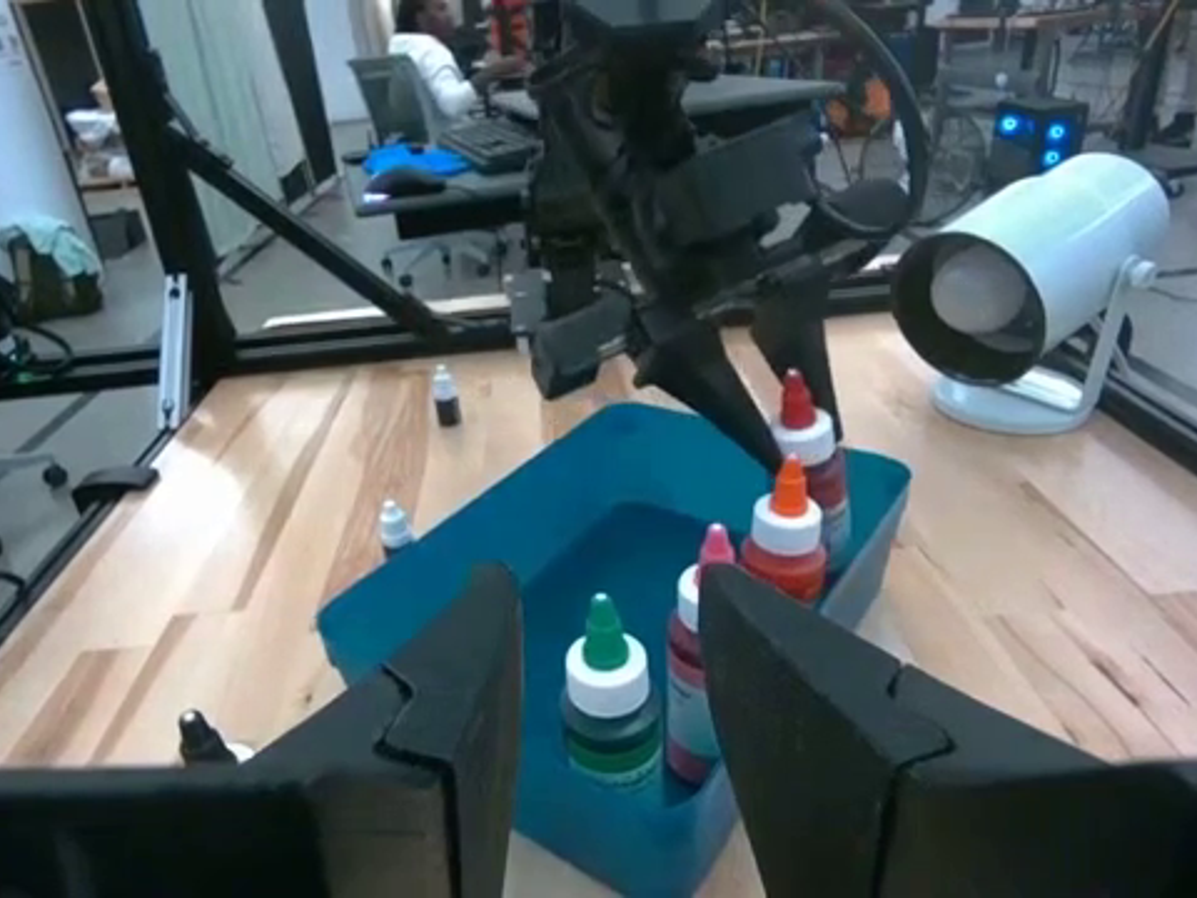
[request] How far would I have to move to get from the orange-topped bottle seen at 784,550 to the green-topped little bottle seen at 612,702 in a straight line? Roughly is fine.
[reply] roughly 10 cm
[request] What's the green-topped little bottle seen at 612,702's width? Roughly is fine.
[reply] roughly 3 cm
[request] Of the green-topped little bottle seen at 612,702 and the orange-topped bottle seen at 784,550, which one is farther from the camera?
[reply] the orange-topped bottle
